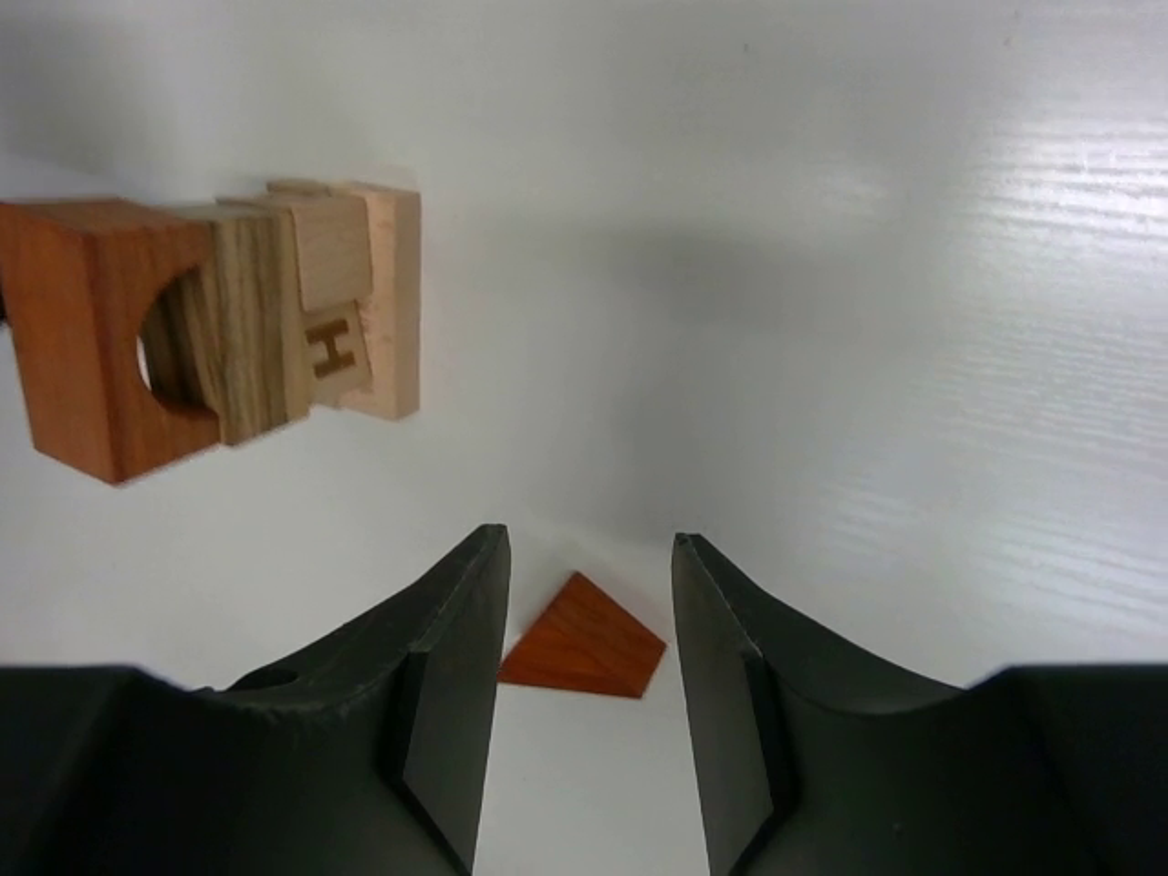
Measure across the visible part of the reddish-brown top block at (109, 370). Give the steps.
Actual span ≈ 6.3 cm
Opposite edges: (103, 201), (114, 482)
Apparent span = √((114 - 103)² + (482 - 201)²) = 281 px
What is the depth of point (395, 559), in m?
0.285
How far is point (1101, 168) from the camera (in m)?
0.158
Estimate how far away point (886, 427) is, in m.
0.195
